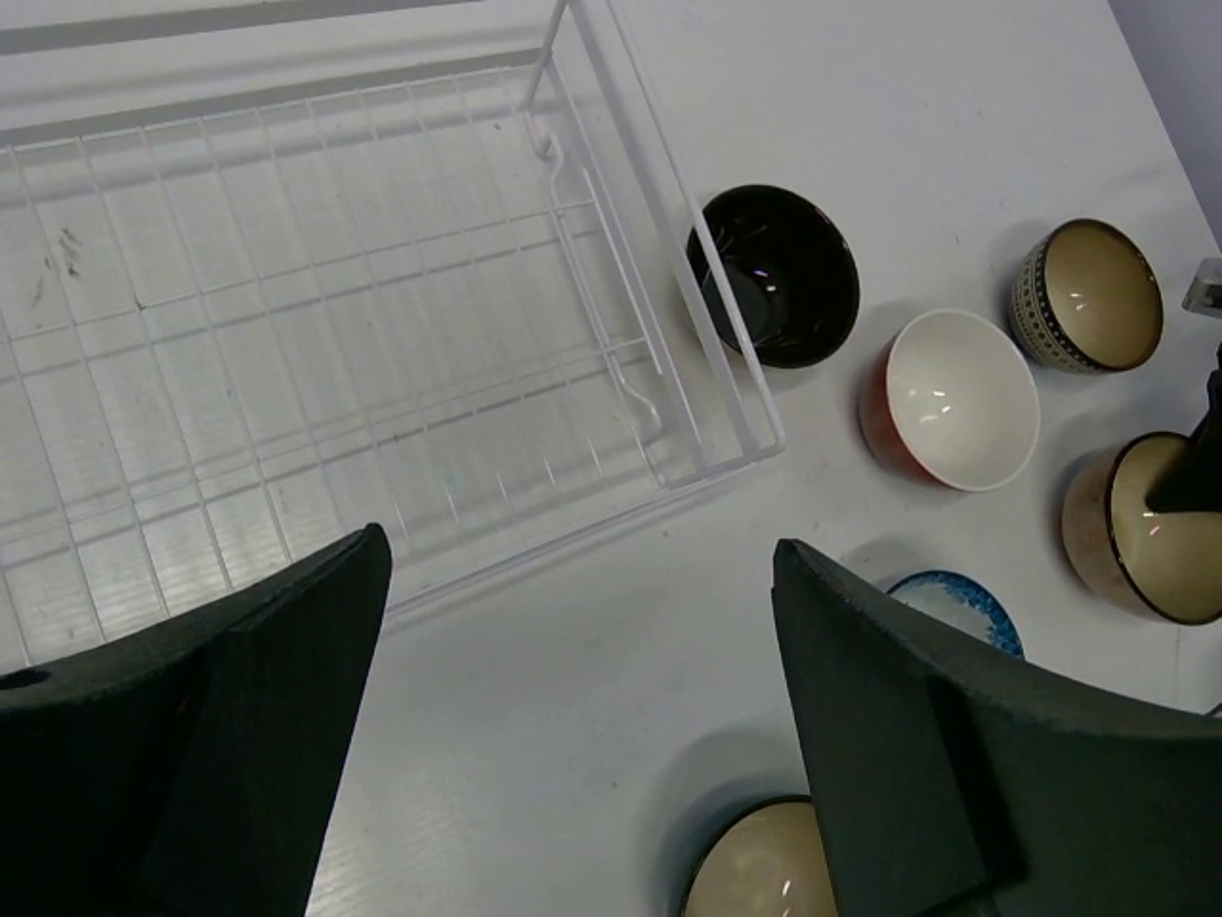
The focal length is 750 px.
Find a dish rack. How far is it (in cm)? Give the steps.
Pixel: (396, 297)
Endpoints: (283, 86), (405, 611)
Apparent size = √((405 − 283)² + (611 − 86)²) = 539 px
Actual size ≈ 30.4 cm
Depth = focal length × actual size ÷ apparent size = 750 × 30.4 ÷ 539 = 42.3 cm
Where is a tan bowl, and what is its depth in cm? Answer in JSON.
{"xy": [1083, 297], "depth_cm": 56.3}
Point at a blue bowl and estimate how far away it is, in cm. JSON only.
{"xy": [948, 597], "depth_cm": 45.4}
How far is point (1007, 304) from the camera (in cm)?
56.8
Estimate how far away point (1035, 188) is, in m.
0.601
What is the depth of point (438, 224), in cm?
43.8
